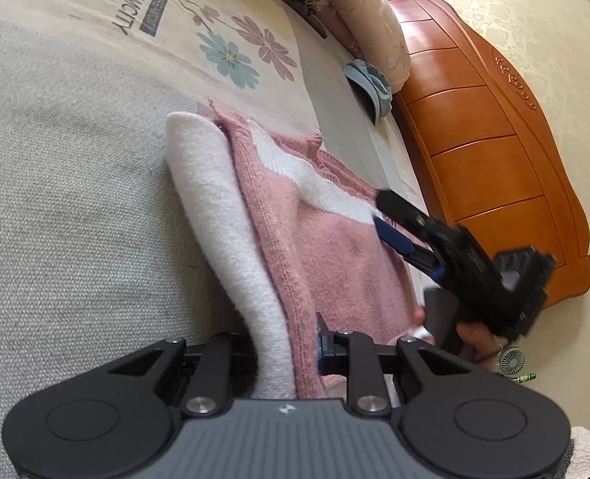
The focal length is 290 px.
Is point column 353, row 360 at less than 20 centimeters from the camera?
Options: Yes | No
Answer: Yes
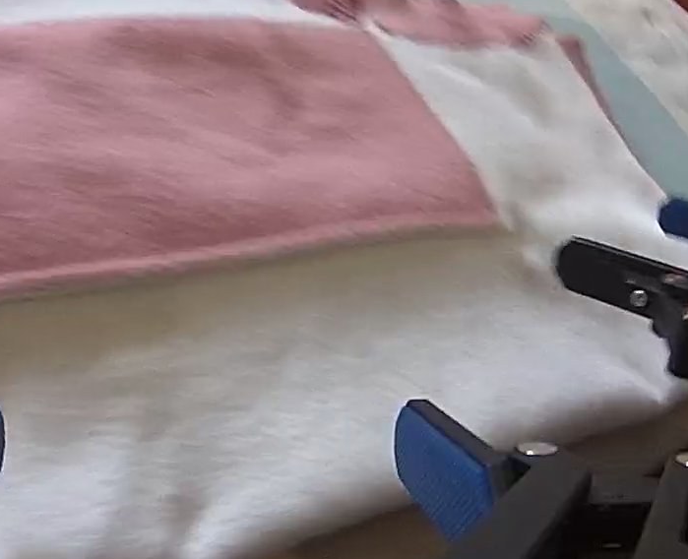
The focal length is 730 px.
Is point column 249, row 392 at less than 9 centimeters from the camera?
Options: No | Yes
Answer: No
